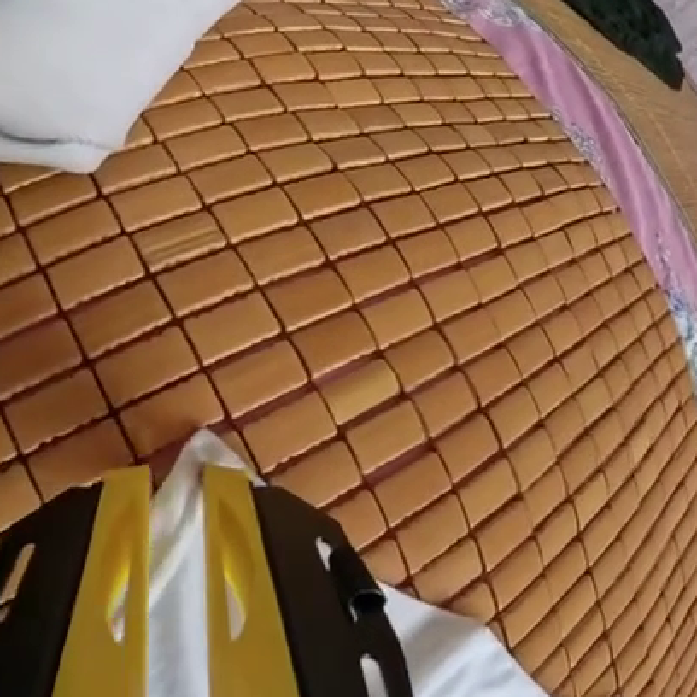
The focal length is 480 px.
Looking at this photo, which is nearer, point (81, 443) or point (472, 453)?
point (81, 443)

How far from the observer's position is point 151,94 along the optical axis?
16.8cm

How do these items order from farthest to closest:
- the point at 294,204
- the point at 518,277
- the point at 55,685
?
the point at 518,277 > the point at 294,204 > the point at 55,685

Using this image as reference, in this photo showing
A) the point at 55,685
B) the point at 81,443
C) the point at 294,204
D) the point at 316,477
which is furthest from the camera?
the point at 294,204

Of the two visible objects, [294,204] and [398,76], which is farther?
[398,76]

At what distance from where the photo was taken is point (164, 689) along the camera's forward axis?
121mm

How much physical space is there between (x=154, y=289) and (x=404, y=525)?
130mm

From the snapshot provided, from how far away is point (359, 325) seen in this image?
0.202m

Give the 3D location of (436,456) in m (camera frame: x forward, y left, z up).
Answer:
(0.199, -0.037, -0.043)

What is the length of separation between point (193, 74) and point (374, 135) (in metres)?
0.094

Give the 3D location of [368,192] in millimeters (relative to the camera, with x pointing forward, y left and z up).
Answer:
(231, -12, 73)

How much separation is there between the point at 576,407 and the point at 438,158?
5.83 inches

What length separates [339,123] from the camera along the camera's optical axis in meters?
0.243

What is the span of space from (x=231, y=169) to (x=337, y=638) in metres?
0.188

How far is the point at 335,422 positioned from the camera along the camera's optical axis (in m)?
0.182

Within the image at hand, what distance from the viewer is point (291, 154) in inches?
8.64

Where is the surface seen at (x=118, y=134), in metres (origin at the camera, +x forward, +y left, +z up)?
(0.160, 0.077, 0.084)

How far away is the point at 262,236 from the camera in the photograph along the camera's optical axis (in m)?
0.196

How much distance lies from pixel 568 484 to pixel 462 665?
0.352 ft

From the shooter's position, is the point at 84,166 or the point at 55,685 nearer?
the point at 55,685

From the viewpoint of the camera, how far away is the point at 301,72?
0.248 metres

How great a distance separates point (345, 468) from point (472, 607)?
0.279 ft

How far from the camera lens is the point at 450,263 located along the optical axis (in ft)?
0.784
